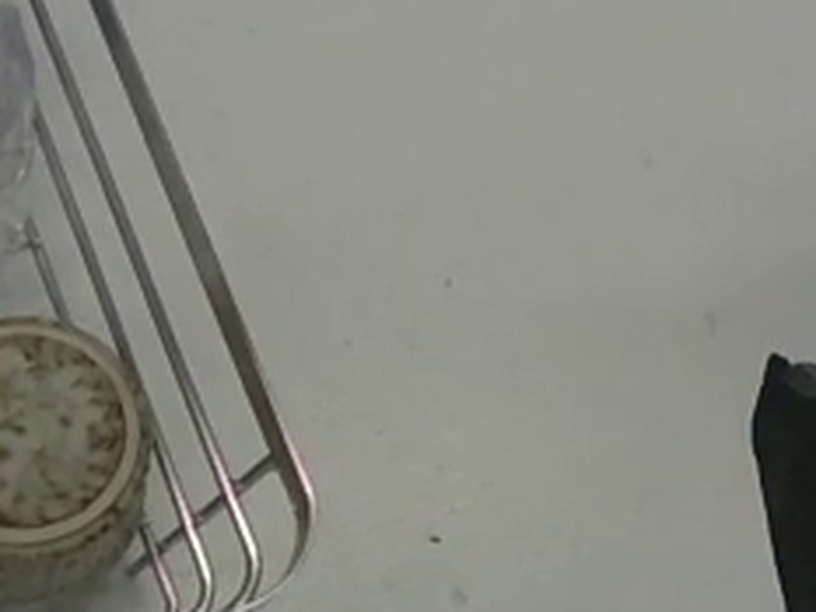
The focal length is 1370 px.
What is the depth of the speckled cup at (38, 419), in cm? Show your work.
Real size ≈ 7.1 cm
Edges: (37, 319), (41, 602)
Apparent size = √((41 − 37)² + (602 − 319)²) = 283 px
Depth = focal length × real size / apparent size = 1370 × 7.1 / 283 = 34.4 cm
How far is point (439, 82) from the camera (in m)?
0.505
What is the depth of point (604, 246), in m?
0.496
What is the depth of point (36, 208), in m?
0.433
